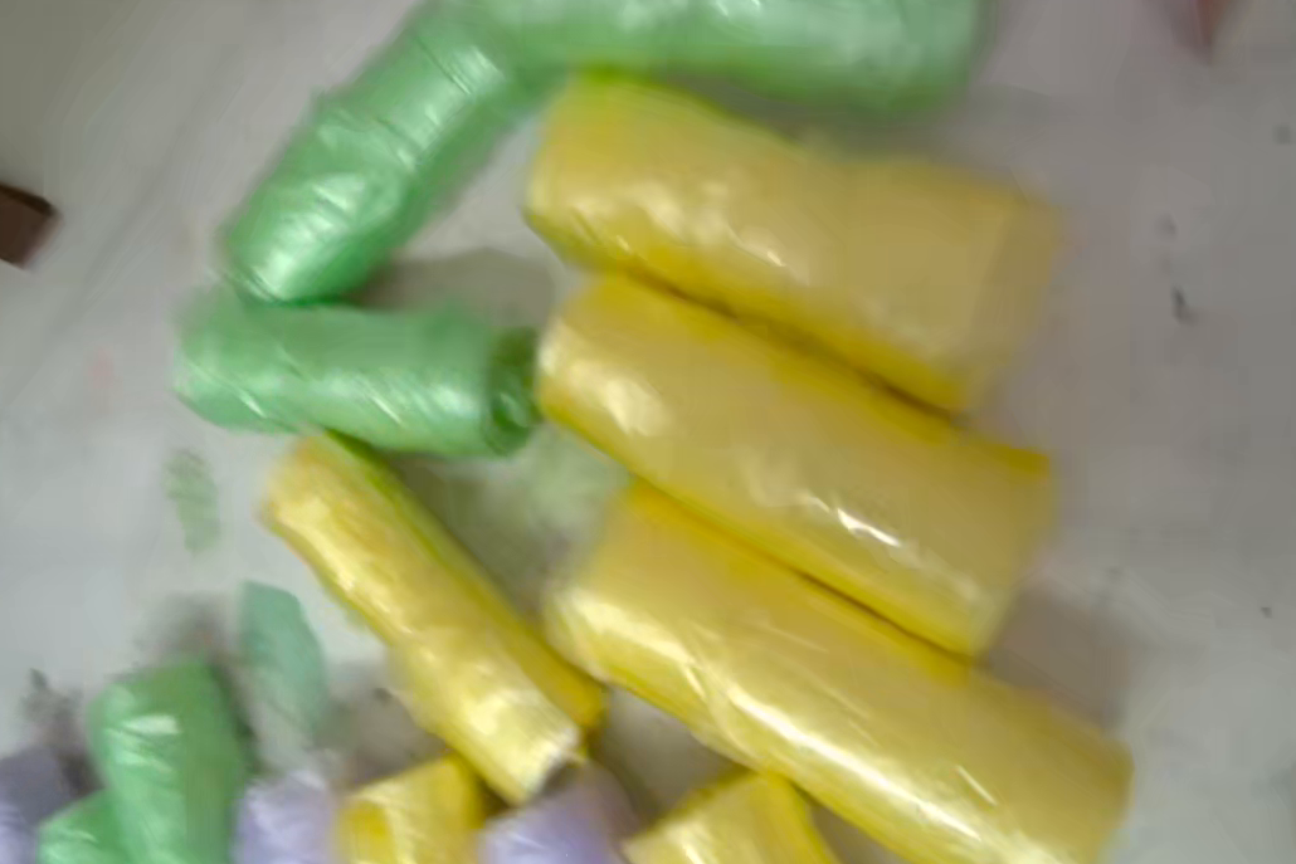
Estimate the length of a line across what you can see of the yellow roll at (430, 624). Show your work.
True size ≈ 10.2 cm
Edge pixels: (278, 467), (567, 765)
Size in pixels = √((567 - 278)² + (765 - 467)²) = 415 px
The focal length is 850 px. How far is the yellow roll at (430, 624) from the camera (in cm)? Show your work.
Distance = focal length · true size / size in pixels = 850 · 10.2 / 415 = 20.9 cm
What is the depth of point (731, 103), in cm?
18.6
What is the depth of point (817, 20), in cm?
16.4
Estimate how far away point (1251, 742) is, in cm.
15.8
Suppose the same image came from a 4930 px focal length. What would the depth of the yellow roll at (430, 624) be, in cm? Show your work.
Distance = focal length · true size / size in pixels = 4930 · 10.2 / 415 = 121.2 cm
